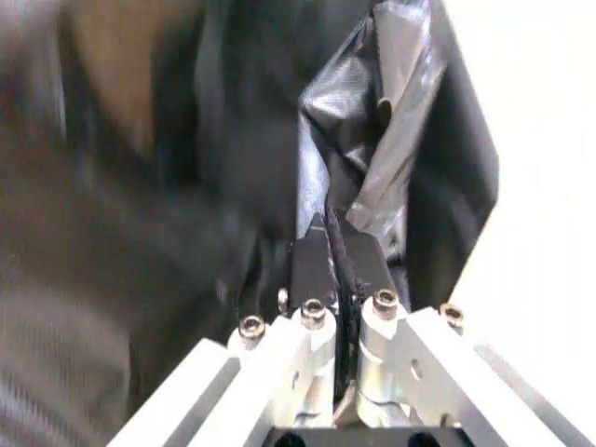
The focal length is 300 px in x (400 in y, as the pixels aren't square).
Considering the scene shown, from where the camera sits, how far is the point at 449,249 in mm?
230

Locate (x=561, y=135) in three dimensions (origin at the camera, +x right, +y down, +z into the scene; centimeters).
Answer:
(21.7, -5.3, 24.0)

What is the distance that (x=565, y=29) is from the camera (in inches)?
8.73

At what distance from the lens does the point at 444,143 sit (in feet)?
0.715

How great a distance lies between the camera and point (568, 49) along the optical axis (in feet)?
0.736

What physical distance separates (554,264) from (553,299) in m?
0.025

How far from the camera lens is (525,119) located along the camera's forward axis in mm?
245

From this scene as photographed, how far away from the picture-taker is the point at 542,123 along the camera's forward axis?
242 millimetres

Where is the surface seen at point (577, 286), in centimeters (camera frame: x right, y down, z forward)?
(25.2, 4.2, 26.2)

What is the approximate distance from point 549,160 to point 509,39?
83 mm

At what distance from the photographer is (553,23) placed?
0.223m

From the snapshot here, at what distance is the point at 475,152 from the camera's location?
0.211 meters

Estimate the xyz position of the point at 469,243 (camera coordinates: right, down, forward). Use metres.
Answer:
(0.133, 0.011, 0.224)

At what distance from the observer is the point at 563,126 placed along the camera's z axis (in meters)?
0.238
